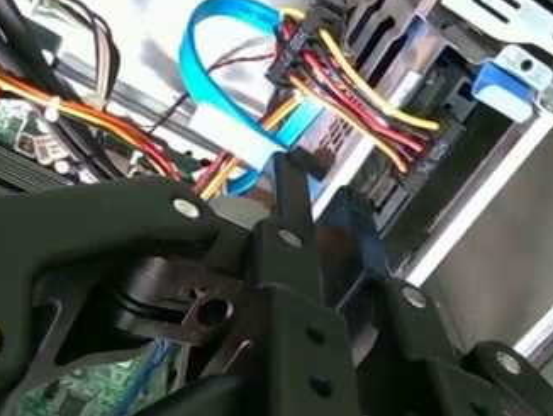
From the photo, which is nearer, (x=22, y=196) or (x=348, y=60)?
(x=22, y=196)

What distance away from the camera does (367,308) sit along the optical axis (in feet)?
0.434

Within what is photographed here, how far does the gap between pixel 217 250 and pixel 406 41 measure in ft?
0.433

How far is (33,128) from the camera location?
0.332 m

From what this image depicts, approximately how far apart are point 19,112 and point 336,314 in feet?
0.907

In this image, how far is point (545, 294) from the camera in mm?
251

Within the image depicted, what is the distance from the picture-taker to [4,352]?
0.068m

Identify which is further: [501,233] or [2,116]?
[2,116]

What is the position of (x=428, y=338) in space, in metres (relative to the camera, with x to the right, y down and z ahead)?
(0.027, 0.023, 0.119)

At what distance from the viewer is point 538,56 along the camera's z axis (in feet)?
0.602

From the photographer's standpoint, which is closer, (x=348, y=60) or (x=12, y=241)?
(x=12, y=241)

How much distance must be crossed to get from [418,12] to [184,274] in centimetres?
14.8

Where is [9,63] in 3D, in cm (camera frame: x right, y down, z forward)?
(-9.3, -5.0, 23.5)

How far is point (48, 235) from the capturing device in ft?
0.294

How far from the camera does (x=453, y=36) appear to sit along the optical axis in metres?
0.197

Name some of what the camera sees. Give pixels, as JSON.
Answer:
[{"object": "blue data cable", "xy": [202, 82]}]

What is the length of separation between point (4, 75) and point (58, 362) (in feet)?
0.542

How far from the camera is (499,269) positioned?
287mm
